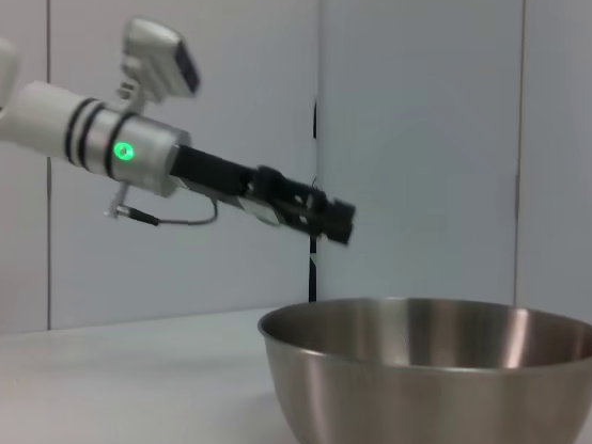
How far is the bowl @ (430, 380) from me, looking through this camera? The bowl @ (430, 380) sits about 0.310 m away.
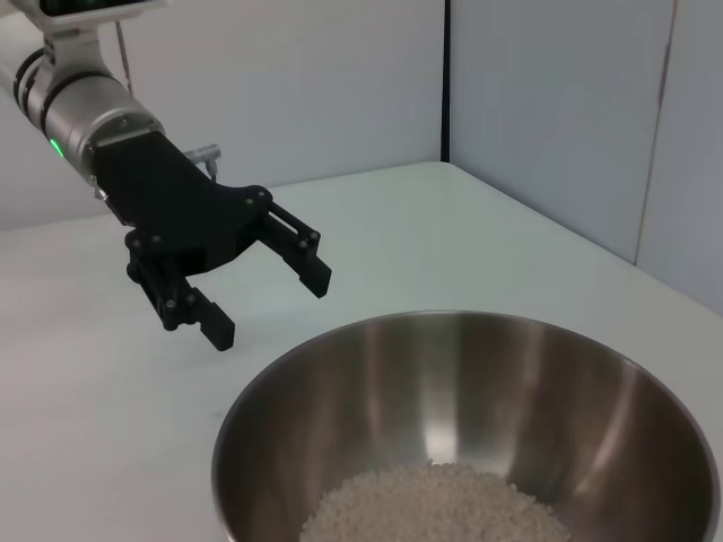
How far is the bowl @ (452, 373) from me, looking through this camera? The bowl @ (452, 373) sits about 0.416 m away.
